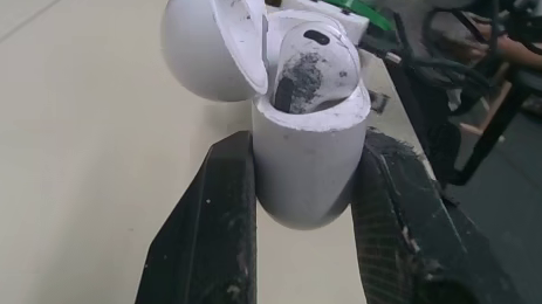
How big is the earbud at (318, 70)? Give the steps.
True size ≈ 1.5 cm
Endpoints: (312, 112), (326, 24)
Size in the image = √((326 − 312)² + (112 − 24)²) = 89 px
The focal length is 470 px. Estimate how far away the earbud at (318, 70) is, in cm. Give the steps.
Depth = focal length × true size / size in the image = 470 × 1.5 / 89 = 7.9 cm
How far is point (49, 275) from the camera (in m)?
0.215
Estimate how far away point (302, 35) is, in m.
0.077
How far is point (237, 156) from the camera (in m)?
0.078
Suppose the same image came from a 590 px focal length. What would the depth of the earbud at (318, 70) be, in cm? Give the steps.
Depth = focal length × true size / size in the image = 590 × 1.5 / 89 = 9.9 cm
